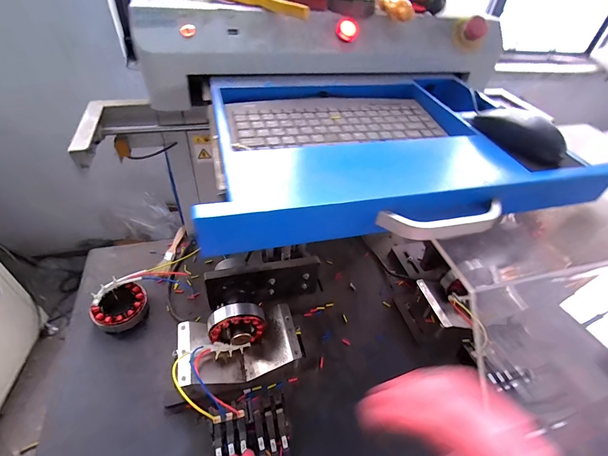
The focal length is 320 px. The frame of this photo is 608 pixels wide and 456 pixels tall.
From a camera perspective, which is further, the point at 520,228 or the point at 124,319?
the point at 520,228

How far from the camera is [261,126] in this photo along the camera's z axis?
0.415 m

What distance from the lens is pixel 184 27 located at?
1.430ft

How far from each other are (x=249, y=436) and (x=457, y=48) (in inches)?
27.25

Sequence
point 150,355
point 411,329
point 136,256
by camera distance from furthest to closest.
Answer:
point 136,256
point 411,329
point 150,355

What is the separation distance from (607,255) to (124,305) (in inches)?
67.11

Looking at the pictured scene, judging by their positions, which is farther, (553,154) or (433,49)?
(433,49)

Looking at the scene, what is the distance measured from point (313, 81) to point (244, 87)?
10.6 cm

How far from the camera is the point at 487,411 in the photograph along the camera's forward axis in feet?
0.718

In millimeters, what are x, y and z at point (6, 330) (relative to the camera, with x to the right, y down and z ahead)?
(-1018, 352, 1105)

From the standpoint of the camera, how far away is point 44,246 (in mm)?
1674

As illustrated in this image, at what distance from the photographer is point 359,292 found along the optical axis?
0.669 metres

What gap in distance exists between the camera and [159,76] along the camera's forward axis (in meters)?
0.457

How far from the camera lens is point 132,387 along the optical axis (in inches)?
19.82

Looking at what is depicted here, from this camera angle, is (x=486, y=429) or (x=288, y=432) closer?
(x=486, y=429)

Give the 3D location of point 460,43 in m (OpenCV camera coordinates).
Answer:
(0.265, -0.313, 0.546)

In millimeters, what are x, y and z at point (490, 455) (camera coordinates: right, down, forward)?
(114, 139, 197)

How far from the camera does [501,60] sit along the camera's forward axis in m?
1.493

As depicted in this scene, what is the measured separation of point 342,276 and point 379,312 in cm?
10.6

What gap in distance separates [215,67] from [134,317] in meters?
0.439

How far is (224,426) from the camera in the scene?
1.473ft

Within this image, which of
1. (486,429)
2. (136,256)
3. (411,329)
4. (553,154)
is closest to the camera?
(486,429)

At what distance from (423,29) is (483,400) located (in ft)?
1.795
